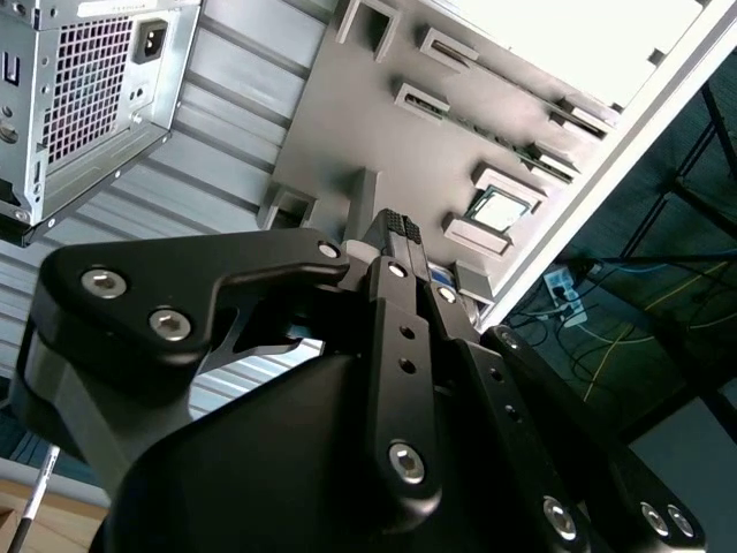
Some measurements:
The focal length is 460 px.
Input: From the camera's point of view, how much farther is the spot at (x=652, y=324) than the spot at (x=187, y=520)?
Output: Around 54.7 in.
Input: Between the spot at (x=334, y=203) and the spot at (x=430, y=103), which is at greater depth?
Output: The spot at (x=334, y=203).
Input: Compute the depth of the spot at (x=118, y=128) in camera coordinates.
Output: Around 11.5 in.
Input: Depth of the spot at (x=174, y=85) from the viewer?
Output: Around 12.8 in.
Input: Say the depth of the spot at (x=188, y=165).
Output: Around 14.5 in.
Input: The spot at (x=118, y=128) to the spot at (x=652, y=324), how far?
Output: Around 62.7 in.
